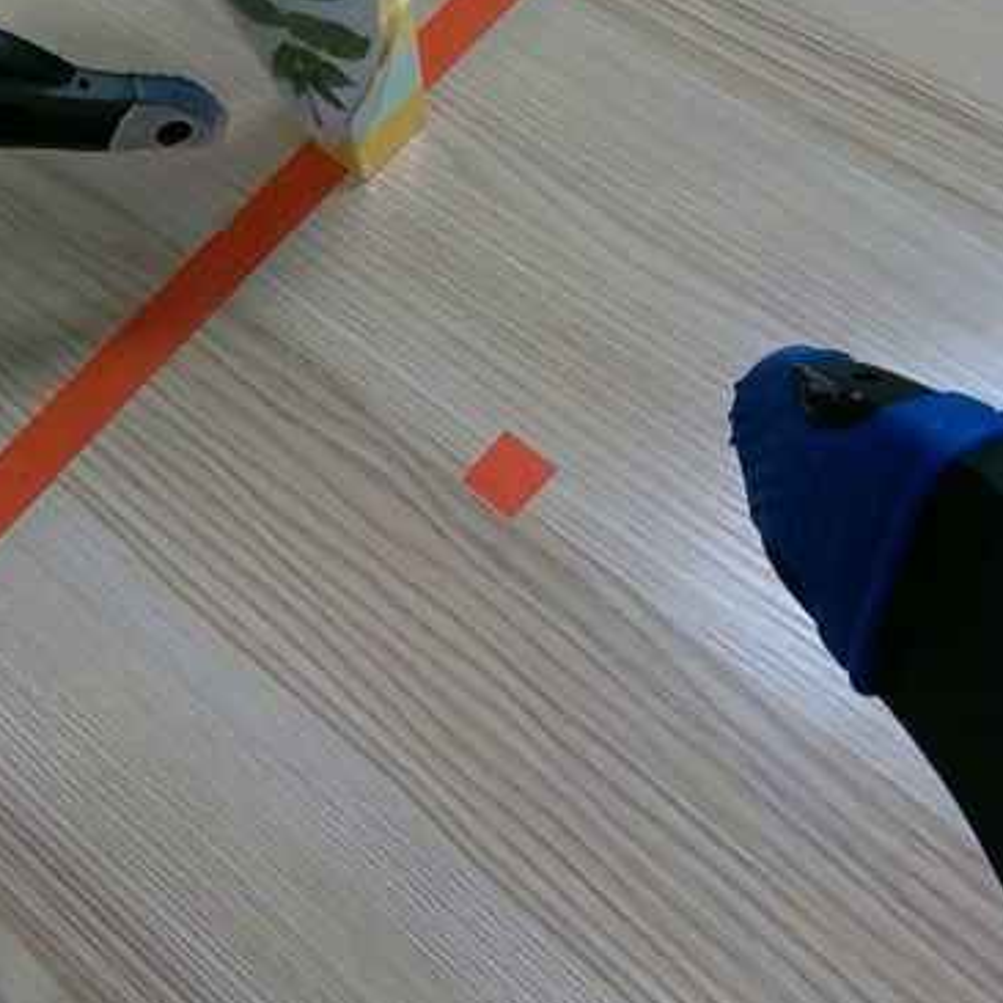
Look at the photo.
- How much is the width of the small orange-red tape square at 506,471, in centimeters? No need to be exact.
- Looks like 2 cm.
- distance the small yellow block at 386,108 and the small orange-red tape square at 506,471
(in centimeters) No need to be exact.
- Looks like 12 cm.
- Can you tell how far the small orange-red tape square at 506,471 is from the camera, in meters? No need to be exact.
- That's 0.32 m.
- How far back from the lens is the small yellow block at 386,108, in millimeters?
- Approximately 340 mm.
